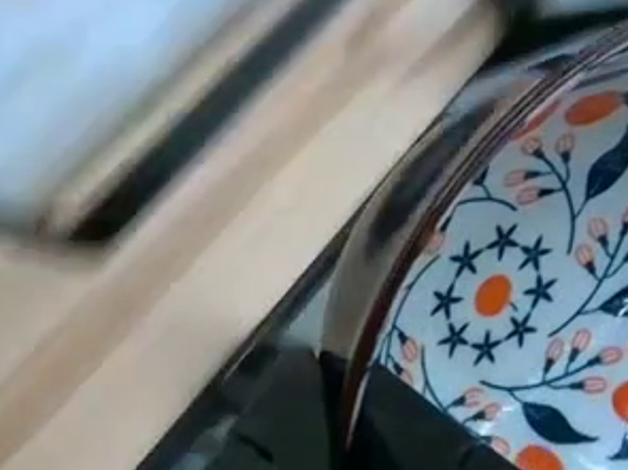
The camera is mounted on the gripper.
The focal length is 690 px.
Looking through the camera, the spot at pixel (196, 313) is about 0.466 meters away.
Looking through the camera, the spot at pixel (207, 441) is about 0.487 meters away.
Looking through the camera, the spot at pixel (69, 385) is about 0.384 meters away.
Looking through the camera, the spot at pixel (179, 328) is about 0.454 meters away.
